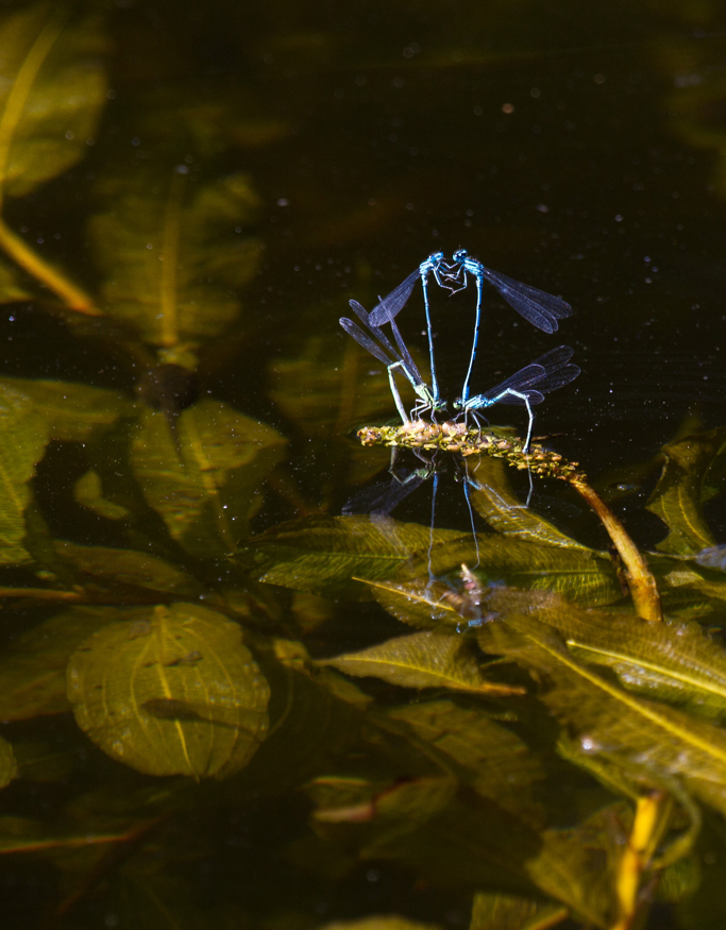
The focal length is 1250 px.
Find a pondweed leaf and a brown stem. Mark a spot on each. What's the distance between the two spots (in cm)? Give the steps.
Pondweed leaf: pixel (493, 570), depth ≈ 26.9 cm
Brown stem: pixel (627, 556), depth ≈ 27.2 cm
Difference across the image ≈ 3.0 cm
Depth difference = 27.2 − 26.9 = 0.3 cm
Distance = √(difference across the image² + depth difference²) = √(3.0² + 0.3²) = 3.0 cm
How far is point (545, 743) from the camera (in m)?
0.23
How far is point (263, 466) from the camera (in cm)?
31.3
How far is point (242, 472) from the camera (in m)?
0.31
